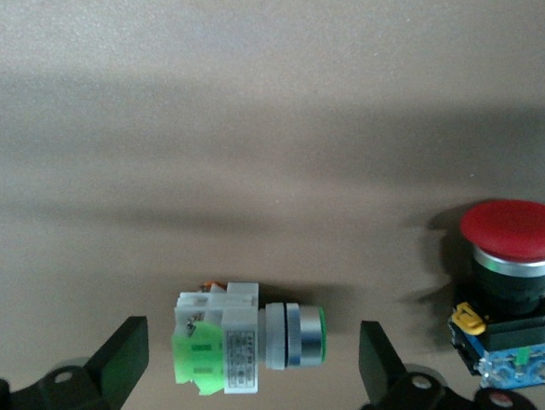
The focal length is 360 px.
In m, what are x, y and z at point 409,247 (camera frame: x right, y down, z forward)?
(0.061, 0.019, 0.160)

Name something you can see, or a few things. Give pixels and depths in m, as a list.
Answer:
- green button (247,351): 0.144 m

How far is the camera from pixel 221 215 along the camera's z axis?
154 millimetres

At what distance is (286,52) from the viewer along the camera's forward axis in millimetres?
132

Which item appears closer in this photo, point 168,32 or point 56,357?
point 168,32

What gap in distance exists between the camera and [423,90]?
0.450 ft

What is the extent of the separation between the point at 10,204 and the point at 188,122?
3.30 inches

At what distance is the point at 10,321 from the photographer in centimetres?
17.0

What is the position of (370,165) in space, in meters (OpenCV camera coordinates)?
(0.040, -0.016, 0.147)

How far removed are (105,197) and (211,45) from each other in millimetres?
75

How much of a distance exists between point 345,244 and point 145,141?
9.4 centimetres

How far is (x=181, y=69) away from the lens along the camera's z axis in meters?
0.133

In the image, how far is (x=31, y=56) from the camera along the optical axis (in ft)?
0.432

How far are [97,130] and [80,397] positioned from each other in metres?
0.093

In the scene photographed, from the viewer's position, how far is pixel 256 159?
5.73 inches

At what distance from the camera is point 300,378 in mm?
185

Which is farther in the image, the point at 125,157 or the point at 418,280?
the point at 418,280

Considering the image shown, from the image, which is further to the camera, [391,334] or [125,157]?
[391,334]
